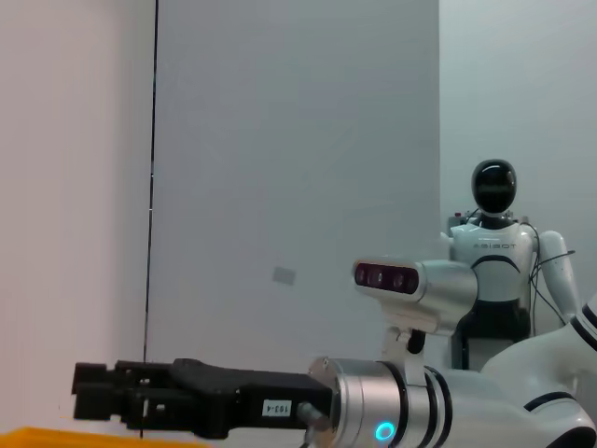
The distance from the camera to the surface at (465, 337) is two hundred thirty centimetres.
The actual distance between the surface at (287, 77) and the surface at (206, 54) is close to thirteen centimetres.
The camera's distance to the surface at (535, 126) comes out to two hundred fifty centimetres.
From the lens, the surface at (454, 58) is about two hundred sixty centimetres away.
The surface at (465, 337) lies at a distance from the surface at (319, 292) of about one hundred seventy-two centimetres.
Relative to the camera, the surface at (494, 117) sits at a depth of two hundred fifty-four centimetres.
